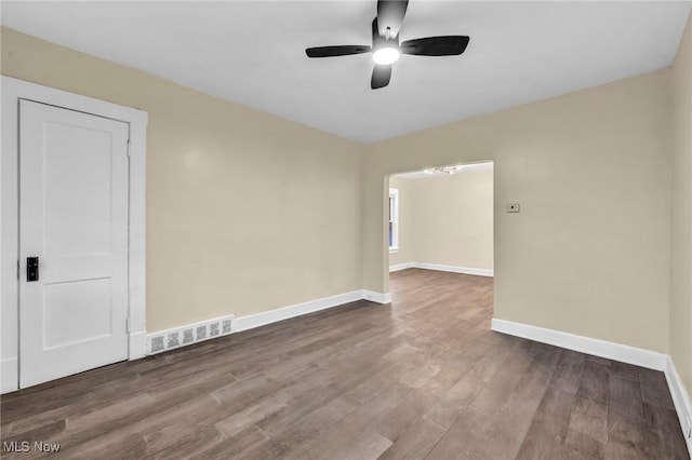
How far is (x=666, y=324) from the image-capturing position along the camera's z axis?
101 inches

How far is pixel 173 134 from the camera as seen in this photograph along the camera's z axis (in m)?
2.93

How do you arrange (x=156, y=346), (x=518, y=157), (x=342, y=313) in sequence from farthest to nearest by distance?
(x=342, y=313) > (x=518, y=157) > (x=156, y=346)

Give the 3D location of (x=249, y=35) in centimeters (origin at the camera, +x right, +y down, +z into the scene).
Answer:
(-73, -146, 215)

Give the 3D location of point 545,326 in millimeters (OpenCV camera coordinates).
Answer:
(2213, 1074, 3180)

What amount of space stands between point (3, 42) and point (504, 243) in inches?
193

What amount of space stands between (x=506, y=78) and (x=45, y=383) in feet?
15.6

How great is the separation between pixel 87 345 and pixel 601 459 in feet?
12.4

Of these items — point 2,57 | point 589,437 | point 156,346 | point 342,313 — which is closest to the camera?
point 589,437

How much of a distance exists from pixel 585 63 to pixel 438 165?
5.95 feet

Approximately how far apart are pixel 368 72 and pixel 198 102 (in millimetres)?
1846

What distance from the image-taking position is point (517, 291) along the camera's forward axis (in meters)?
3.38

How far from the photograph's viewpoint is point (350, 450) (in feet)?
5.40

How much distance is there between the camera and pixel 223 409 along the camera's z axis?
2.00 m

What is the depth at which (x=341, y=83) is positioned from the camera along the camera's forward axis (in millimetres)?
2857

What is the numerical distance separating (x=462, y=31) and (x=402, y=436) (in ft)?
9.09

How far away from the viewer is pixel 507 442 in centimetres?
171

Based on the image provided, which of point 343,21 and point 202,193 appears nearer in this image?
point 343,21

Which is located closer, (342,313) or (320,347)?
(320,347)

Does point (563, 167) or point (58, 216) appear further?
point (563, 167)

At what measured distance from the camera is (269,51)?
2.35m

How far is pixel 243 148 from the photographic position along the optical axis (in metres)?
3.46

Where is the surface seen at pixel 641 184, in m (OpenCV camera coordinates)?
(2.74, -0.43, 2.66)
